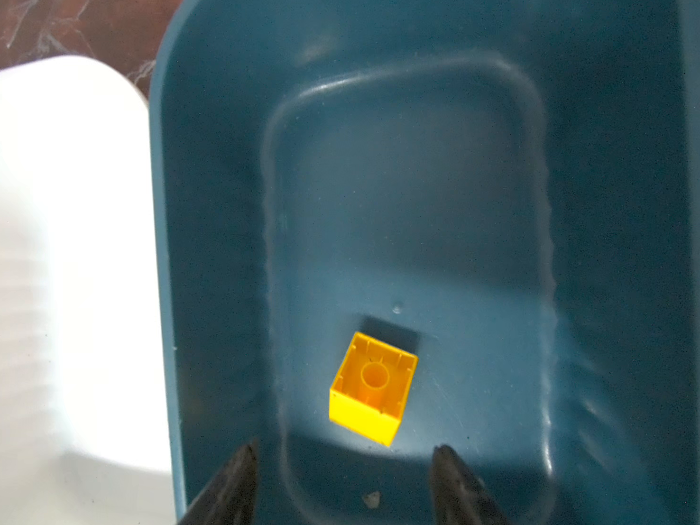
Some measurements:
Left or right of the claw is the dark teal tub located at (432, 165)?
right

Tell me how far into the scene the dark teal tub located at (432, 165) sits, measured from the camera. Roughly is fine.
15 centimetres

